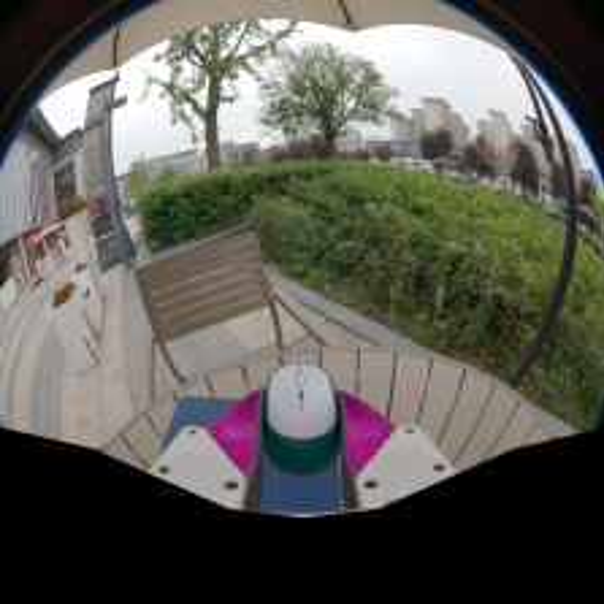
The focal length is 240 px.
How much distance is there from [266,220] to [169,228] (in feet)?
4.325

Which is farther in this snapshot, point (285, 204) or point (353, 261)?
point (285, 204)

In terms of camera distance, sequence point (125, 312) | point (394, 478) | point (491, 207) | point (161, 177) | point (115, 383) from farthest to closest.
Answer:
point (161, 177) → point (125, 312) → point (491, 207) → point (115, 383) → point (394, 478)

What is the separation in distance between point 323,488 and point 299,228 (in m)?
2.096

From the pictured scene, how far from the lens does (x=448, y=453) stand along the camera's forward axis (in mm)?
220

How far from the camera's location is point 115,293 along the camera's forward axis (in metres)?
2.514

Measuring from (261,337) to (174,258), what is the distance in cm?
96.6

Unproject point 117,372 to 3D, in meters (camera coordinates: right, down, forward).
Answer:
(-1.414, 0.539, 1.332)

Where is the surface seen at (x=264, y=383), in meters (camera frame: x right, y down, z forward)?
(-0.063, 0.134, 0.373)

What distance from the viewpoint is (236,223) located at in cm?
310.7

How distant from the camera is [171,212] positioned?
248.6 cm

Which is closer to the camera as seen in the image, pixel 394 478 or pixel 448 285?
pixel 394 478

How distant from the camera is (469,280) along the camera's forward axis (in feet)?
3.720

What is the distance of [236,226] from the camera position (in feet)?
10.182

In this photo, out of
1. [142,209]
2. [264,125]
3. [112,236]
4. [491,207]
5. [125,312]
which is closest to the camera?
[491,207]

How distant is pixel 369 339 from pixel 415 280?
52.8 cm

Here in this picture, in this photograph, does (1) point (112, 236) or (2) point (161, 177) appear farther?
(2) point (161, 177)

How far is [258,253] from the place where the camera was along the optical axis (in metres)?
0.843

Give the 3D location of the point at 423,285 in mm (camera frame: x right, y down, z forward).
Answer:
(843, -113, 1489)

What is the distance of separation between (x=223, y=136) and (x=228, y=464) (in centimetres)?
556.1

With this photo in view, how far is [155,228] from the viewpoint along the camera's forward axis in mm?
2451

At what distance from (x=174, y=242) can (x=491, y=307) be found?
10.803ft

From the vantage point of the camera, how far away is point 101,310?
205.5cm
